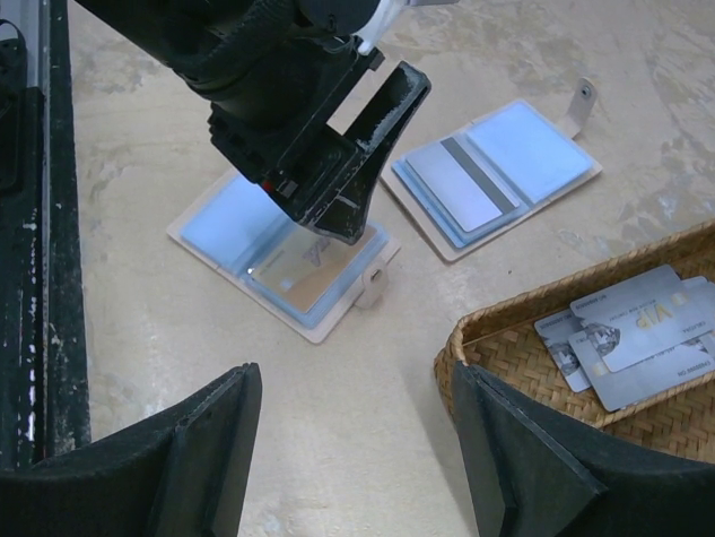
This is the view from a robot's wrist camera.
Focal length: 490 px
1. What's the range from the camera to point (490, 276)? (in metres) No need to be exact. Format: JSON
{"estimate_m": 0.37}
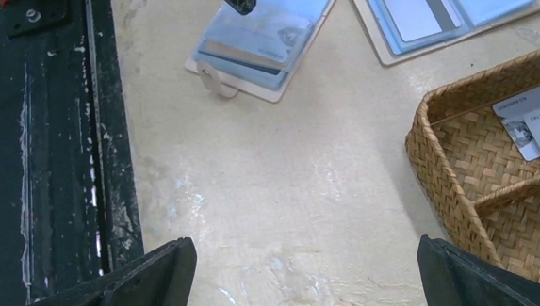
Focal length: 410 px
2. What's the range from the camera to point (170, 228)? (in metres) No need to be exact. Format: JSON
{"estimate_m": 0.35}
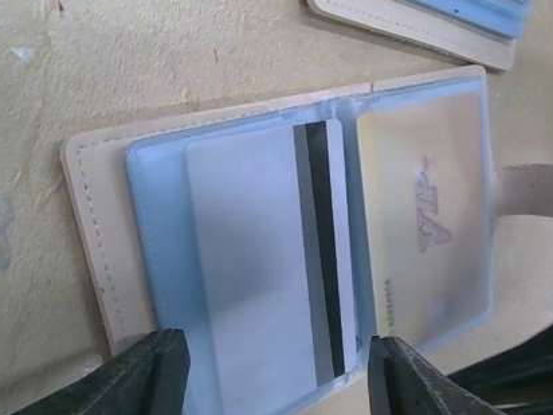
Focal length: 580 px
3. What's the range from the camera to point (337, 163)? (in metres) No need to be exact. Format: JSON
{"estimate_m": 0.18}
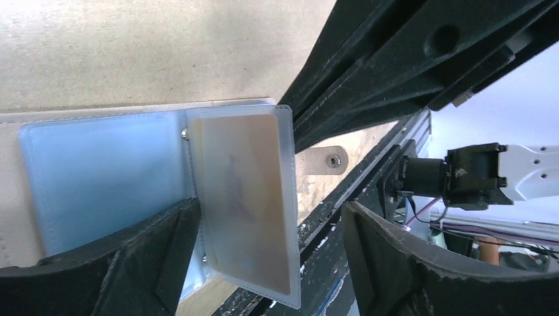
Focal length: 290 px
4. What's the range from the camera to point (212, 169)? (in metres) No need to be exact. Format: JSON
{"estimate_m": 0.14}
